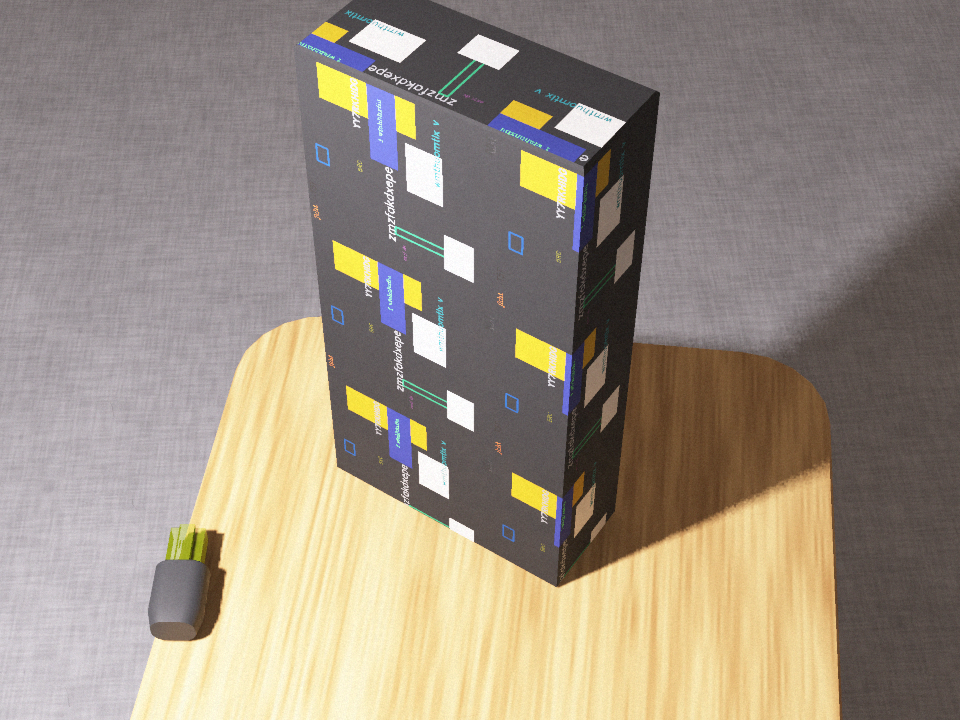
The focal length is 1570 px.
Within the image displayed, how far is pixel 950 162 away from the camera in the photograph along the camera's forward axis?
982 millimetres

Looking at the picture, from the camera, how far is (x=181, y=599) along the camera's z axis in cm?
50.1

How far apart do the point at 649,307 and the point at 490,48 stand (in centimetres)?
48.9

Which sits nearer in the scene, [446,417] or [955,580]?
[446,417]

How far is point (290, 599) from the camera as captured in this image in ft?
1.69

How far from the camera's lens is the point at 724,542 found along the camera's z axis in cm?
53.2

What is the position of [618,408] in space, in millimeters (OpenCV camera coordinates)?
(43, 15, 494)

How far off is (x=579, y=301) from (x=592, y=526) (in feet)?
0.41

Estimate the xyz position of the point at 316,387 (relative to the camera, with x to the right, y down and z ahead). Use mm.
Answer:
(-60, 10, 579)

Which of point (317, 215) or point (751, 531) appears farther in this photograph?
point (751, 531)

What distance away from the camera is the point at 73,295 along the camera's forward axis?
0.90 metres

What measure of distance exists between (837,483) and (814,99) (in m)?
0.32

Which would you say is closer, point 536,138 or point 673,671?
point 536,138

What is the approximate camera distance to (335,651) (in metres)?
0.50

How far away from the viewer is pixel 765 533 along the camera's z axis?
0.54 meters

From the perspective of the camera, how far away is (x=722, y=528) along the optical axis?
1.760 feet

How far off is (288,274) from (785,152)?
32.3 centimetres
